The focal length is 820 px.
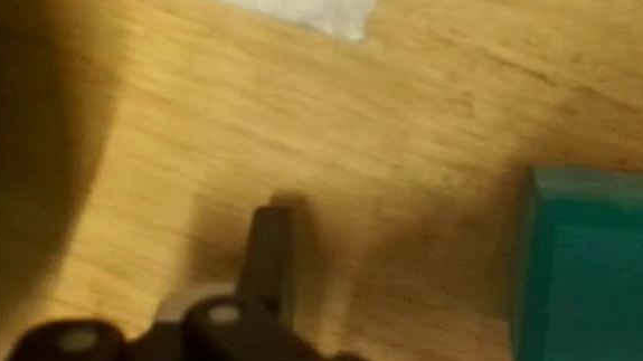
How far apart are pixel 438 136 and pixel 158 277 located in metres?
0.064

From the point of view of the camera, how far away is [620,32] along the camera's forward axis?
0.142 m

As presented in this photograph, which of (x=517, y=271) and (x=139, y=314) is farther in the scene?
(x=139, y=314)

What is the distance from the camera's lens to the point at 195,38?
15.6 cm

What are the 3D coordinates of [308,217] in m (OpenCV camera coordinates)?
(-0.002, 0.007, 0.159)

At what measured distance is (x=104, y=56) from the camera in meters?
0.160

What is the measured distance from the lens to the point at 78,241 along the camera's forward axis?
0.170 metres

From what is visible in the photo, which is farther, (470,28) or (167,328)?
(470,28)

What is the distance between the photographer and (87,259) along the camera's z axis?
0.170 metres

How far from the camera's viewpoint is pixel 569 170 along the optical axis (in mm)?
146

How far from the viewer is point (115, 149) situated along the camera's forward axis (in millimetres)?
164

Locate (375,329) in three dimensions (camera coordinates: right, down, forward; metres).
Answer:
(0.011, 0.029, 0.162)

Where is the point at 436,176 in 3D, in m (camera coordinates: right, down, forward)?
(0.022, -0.001, 0.153)

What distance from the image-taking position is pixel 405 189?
15.4cm

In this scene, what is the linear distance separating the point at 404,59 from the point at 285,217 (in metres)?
0.036

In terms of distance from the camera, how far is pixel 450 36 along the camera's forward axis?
0.148 meters

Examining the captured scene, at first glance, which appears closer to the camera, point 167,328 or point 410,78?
point 167,328

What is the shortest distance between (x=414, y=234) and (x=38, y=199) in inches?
3.01

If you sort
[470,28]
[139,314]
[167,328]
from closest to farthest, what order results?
[167,328] → [470,28] → [139,314]

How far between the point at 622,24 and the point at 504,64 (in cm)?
2.1

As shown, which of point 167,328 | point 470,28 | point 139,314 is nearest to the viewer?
point 167,328

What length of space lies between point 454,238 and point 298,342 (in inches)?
2.18
